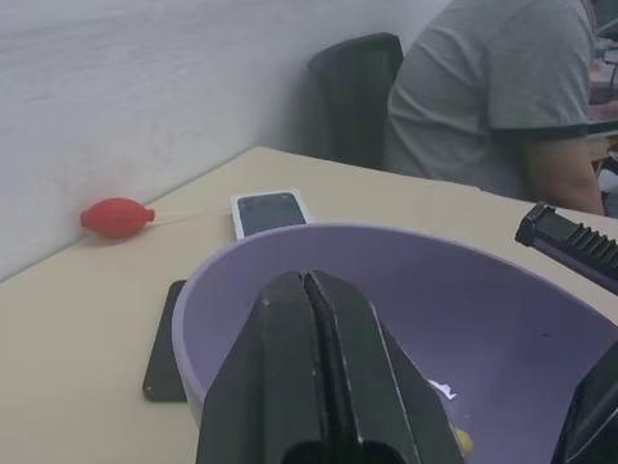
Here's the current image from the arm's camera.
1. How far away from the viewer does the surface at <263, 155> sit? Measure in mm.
823mm
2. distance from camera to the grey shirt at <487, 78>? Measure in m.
0.850m
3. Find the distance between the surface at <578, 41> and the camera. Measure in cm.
80.2cm
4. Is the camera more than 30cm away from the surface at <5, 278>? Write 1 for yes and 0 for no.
1
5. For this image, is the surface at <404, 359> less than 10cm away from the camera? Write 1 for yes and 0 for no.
1
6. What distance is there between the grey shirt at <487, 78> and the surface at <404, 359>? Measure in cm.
86.8cm
